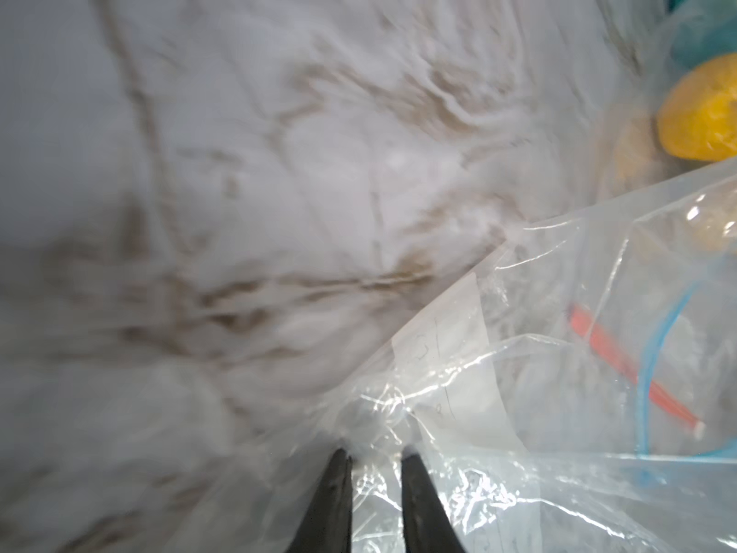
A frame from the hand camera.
For the point at (184,502) and the point at (477,518), whose distance to the camera is larger?
point at (477,518)
what is distance between the point at (184,502) and the point at (477,518)
(Unit: m) Roughly is fine. Number only.
0.12
Need depth of the point at (219,199) from the camera. (Unit: m) Roughly is fine. Number only.
0.08
What depth would a depth sensor at the camera report for the point at (89,414), in m? Roughly is fine. Number only.
0.07
